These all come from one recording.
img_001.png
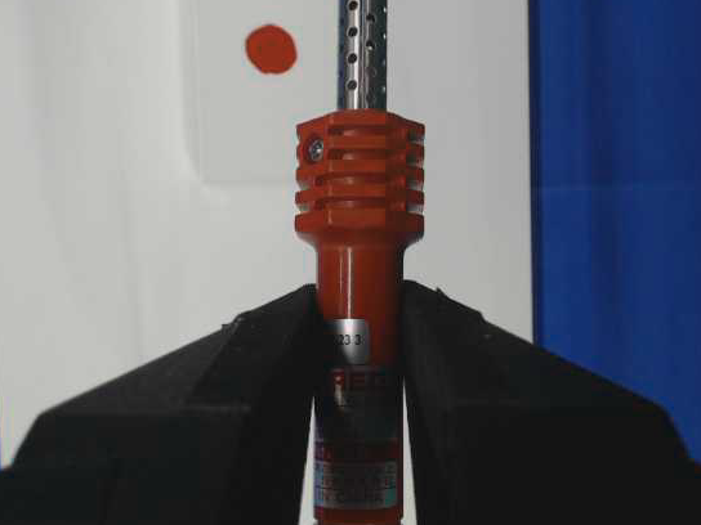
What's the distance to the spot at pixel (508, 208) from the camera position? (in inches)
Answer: 14.4
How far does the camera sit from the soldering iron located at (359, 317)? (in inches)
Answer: 5.8
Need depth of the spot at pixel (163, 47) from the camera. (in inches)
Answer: 13.1
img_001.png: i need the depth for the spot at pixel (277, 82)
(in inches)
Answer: 13.5
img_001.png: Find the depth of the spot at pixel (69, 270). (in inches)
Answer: 13.3
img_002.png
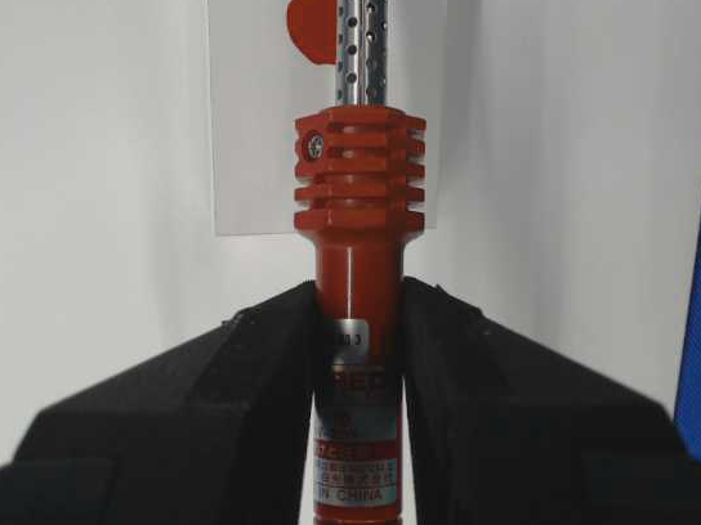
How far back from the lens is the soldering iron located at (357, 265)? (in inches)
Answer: 5.8
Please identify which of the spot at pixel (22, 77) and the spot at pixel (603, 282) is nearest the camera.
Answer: spot at pixel (22, 77)
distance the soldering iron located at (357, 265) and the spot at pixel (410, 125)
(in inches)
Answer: 1.1
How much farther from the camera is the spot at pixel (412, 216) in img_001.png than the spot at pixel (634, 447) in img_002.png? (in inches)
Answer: 2.9
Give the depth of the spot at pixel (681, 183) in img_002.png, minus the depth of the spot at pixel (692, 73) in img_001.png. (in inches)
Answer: -4.9
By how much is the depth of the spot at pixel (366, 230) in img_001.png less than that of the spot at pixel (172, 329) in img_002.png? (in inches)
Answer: 3.8
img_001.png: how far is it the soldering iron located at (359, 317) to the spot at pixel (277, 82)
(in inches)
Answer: 8.5
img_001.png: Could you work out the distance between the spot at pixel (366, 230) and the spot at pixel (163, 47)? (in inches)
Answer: 8.6
